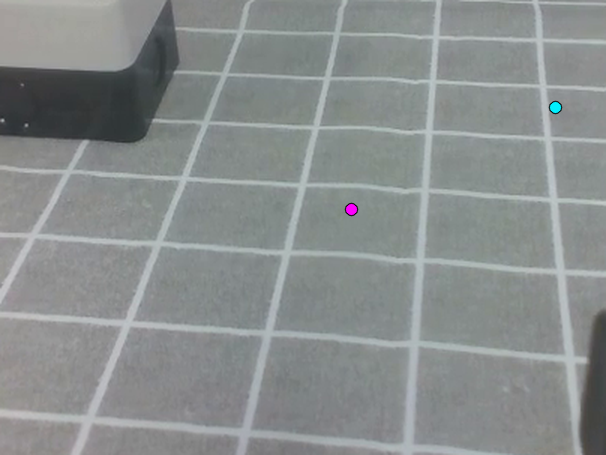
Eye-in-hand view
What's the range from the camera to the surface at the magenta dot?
34.2 cm.
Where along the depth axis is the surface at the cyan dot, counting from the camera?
38.6 cm.
